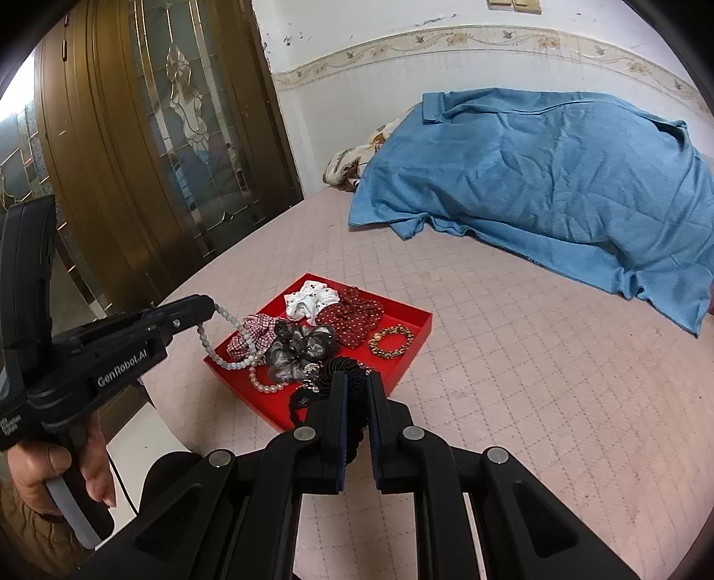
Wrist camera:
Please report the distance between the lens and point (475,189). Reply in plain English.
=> The distance between the lens and point (475,189) is 50.8 centimetres.
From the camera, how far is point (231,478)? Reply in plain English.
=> The distance between the camera and point (231,478) comes out to 6.0 centimetres.
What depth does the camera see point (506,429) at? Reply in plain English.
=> From where the picture was taken, point (506,429) is about 25.1 centimetres away.
